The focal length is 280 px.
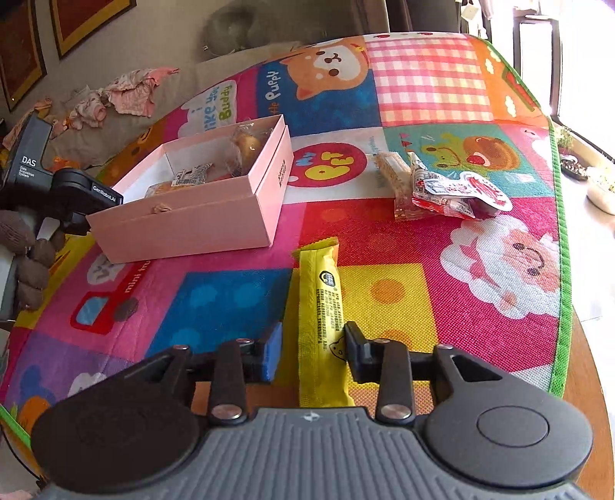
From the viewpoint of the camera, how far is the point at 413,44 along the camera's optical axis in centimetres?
37.2

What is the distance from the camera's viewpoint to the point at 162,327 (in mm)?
195

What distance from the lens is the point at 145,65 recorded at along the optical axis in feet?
3.38

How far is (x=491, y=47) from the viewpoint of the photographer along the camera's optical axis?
1.108 ft

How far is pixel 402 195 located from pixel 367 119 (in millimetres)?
228

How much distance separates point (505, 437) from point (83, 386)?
0.824ft

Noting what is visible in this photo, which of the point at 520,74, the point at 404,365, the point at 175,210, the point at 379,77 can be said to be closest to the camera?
the point at 404,365

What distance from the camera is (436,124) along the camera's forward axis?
382mm

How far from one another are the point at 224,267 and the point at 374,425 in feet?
0.68

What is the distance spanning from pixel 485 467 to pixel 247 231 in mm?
227

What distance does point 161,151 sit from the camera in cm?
36.8

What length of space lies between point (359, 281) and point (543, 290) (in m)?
0.14

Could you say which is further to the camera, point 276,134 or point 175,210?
point 276,134

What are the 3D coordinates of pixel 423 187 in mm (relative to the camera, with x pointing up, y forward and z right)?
(61, 223, 94)

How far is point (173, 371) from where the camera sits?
7.2 cm

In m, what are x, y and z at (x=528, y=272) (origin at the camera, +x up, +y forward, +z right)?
(-0.009, 0.177, 0.169)

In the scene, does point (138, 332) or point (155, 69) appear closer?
point (138, 332)

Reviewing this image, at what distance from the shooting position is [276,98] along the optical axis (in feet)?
1.39

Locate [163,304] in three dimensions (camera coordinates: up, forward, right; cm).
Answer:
(-3.7, 21.4, -12.3)

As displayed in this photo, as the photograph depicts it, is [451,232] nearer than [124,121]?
Yes

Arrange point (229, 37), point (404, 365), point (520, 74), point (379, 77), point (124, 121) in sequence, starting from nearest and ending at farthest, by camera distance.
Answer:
point (404, 365) < point (379, 77) < point (229, 37) < point (124, 121) < point (520, 74)

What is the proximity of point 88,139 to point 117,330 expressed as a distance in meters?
1.53

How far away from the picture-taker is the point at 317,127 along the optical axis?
16.58 inches
